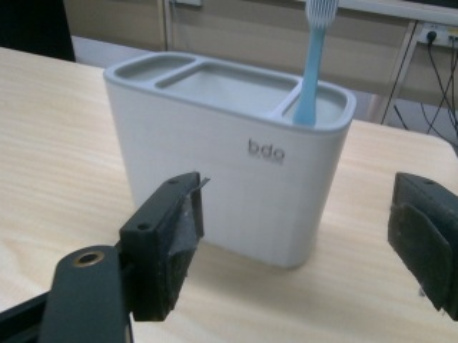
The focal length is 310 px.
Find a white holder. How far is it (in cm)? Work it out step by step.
Position in the image: (231, 177)
Edge pixels: (114, 118), (329, 183)
Apparent size = sqrt((329 - 114)**2 + (183 - 118)**2) = 225 px
True size ~ 13.6 cm
Distance = focal length * true size / apparent size = 310 * 13.6 / 225 = 18.7 cm
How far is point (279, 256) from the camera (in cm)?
21.7
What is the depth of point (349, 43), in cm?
138.2
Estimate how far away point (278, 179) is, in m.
0.175
